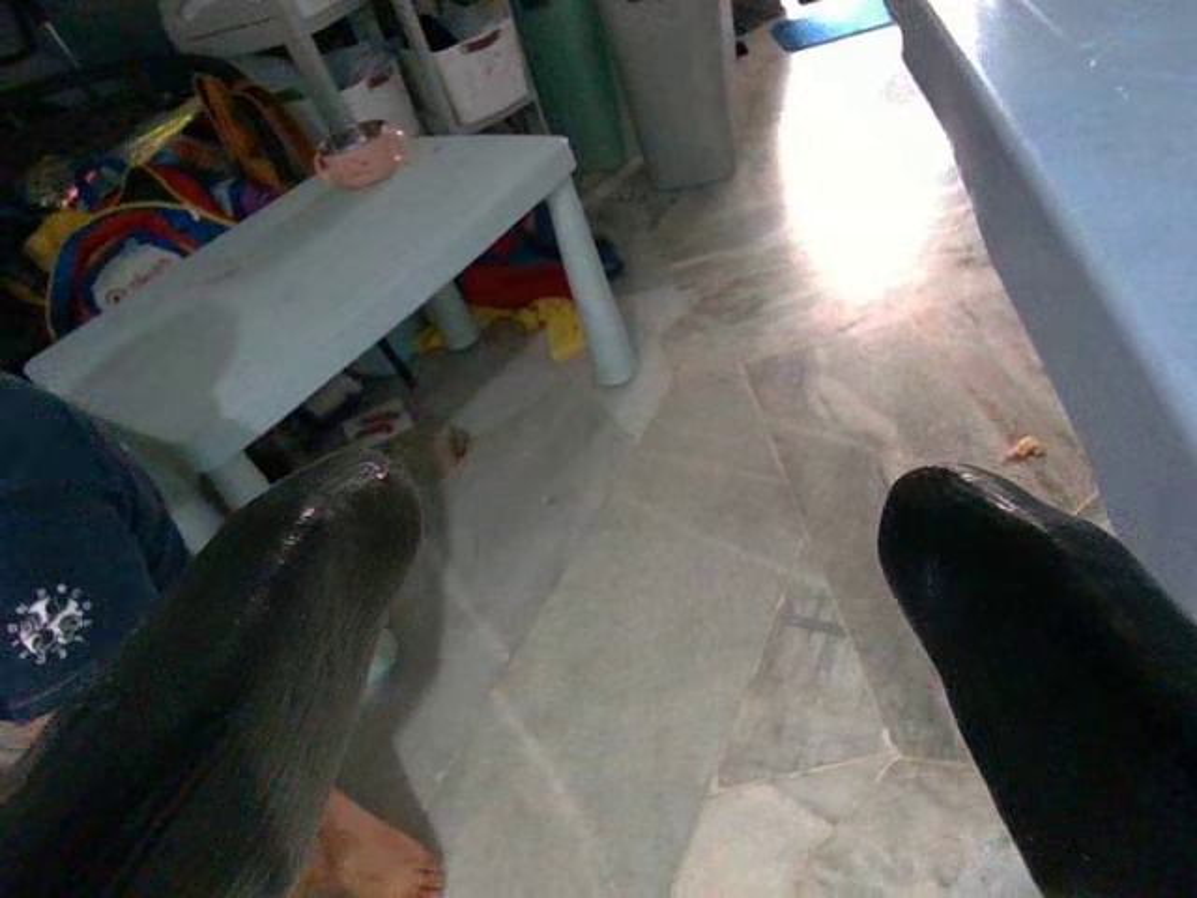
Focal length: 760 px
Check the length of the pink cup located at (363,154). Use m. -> about 0.154 meters
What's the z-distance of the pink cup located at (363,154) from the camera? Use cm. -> about 119.1 centimeters
